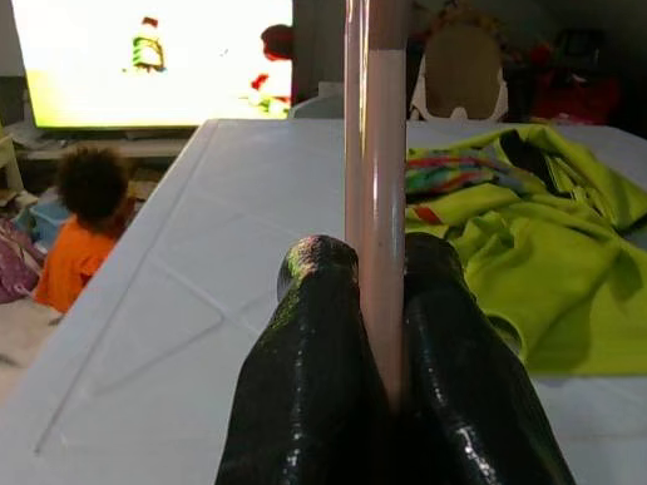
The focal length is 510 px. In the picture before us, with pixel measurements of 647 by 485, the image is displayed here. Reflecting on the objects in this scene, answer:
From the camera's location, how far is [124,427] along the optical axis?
216 mm

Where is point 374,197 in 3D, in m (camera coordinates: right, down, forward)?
(0.007, -0.006, 0.072)

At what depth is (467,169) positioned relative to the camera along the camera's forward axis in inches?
17.14

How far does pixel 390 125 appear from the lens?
7.3 cm

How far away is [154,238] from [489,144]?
13.22 inches

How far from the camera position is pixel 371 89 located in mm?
75

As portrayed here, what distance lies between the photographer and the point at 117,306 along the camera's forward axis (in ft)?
0.973

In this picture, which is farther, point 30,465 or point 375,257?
point 30,465

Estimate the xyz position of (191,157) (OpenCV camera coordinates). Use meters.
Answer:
(-0.155, -0.101, 0.599)

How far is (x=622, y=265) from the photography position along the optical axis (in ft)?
1.132

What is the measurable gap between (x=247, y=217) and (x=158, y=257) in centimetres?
9.5

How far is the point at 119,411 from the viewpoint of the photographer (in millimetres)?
224

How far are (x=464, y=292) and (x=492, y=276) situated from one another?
276mm

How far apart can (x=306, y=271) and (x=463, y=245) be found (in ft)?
1.010

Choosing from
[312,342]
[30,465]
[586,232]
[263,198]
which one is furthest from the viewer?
[263,198]

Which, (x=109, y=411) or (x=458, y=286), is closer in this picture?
(x=458, y=286)

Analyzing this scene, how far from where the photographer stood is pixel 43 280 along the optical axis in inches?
55.96

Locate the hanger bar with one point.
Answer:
[376, 115]
